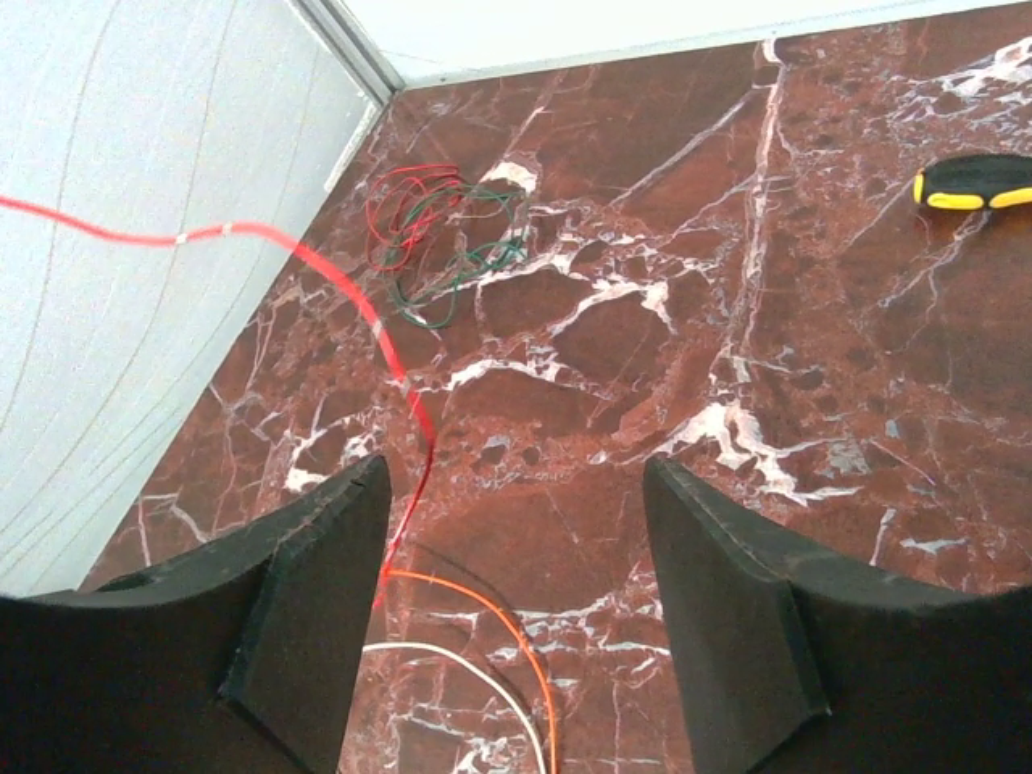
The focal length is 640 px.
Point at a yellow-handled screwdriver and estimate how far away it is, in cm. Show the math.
Pixel: (984, 181)
Opposite edges: (972, 155), (972, 210)
Apparent span = 210 - 155 = 55 px
True span: about 2.6 cm
Depth = focal length * true span / apparent span = 640 * 2.6 / 55 = 30.3 cm
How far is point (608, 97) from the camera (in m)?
0.493
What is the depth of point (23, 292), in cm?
51.3
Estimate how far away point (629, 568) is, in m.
0.310
